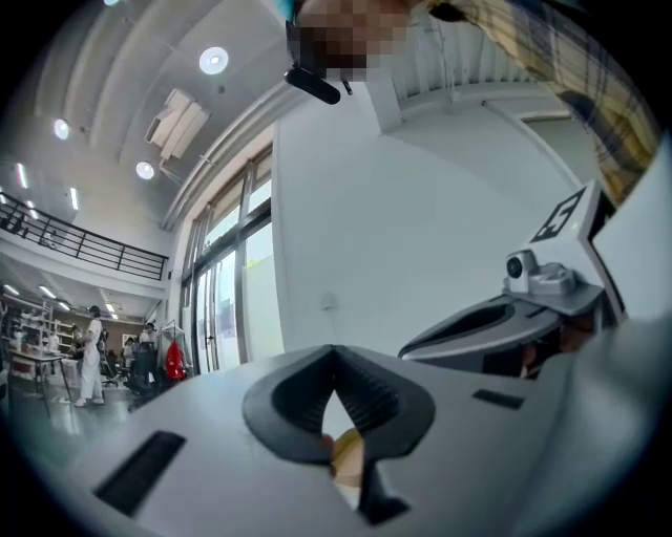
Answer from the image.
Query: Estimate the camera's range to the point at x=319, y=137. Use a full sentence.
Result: The point at x=319, y=137 has a depth from the camera of 142.6 centimeters.
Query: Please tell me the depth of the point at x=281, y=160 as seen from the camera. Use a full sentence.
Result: By my estimate, the point at x=281, y=160 is 160.0 centimeters from the camera.
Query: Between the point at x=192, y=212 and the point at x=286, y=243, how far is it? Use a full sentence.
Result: The straight-line distance between the point at x=286, y=243 and the point at x=192, y=212 is 397.9 centimeters.
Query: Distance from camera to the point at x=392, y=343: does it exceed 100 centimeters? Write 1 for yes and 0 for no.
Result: 0
